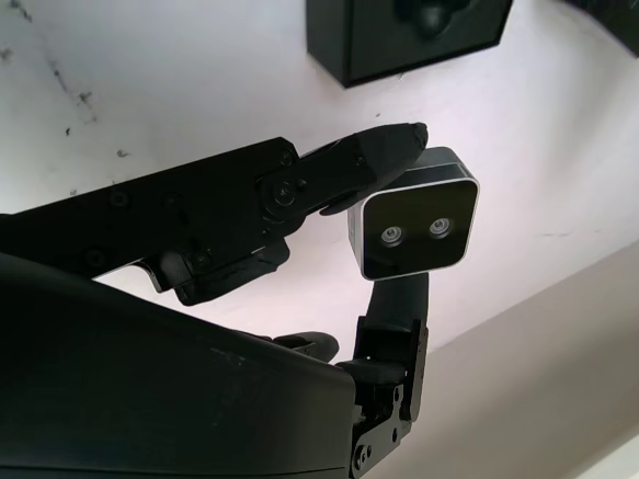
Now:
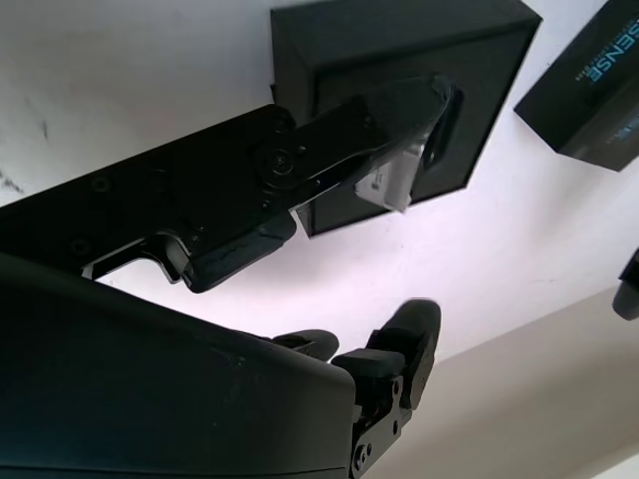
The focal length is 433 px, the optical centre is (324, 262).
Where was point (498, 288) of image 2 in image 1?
[509, 240]
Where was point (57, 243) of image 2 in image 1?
on the gripper
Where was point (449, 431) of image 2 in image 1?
[465, 418]
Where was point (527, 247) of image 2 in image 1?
[538, 184]
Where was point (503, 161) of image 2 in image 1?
[519, 58]
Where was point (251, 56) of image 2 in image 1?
out of view
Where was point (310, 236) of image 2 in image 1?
[343, 84]
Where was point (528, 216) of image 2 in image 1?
[540, 141]
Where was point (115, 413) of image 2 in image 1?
on the gripper
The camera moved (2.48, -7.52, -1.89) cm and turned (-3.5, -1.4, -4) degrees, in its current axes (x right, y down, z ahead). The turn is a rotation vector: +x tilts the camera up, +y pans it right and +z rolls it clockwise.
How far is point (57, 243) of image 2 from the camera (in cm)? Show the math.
Same point in image 1: it moves with the camera, so can't triangulate
Estimated depth ≈ 7.0 cm
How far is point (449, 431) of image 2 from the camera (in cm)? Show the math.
Same point in image 1: (465, 418)
Lens distortion: small
Corrected for the turn = (465, 418) rotated by (3.5, 1.4, 4) degrees = (464, 399)
Shift in y = 399 − 431 = -32 px
Pixels from centre = 399 − 262 = 137 px
Depth = (focal length × move down − pixels from centre × move ahead) ÷ shift = (433 × (-7.52) − 137 × (-1.89)) ÷ (-32) = (-3256.16 − (-258.93)) ÷ (-32) = -2997.23 ÷ (-32) = 93.7 cm
